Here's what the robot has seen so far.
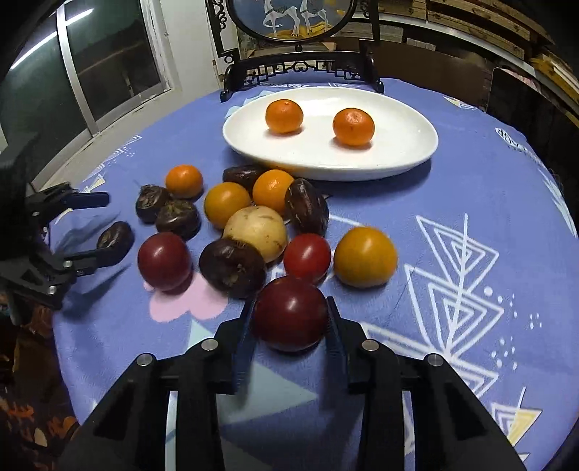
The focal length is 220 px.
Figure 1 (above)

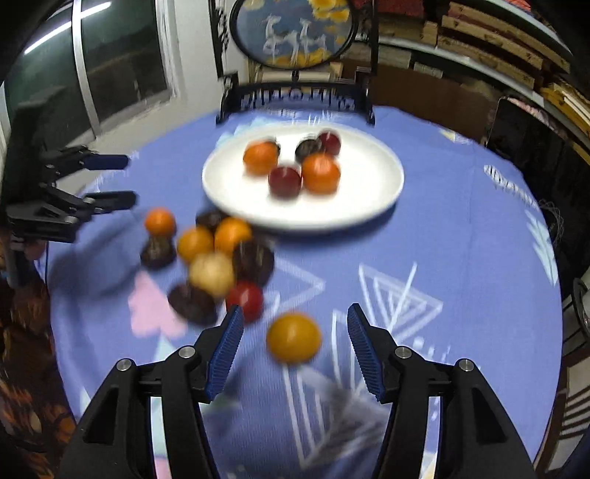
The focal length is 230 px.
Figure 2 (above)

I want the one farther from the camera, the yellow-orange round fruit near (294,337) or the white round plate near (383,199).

the white round plate

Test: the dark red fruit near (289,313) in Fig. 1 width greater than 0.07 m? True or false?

false

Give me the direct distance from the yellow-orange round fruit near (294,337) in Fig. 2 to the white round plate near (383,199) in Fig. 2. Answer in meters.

0.174 m

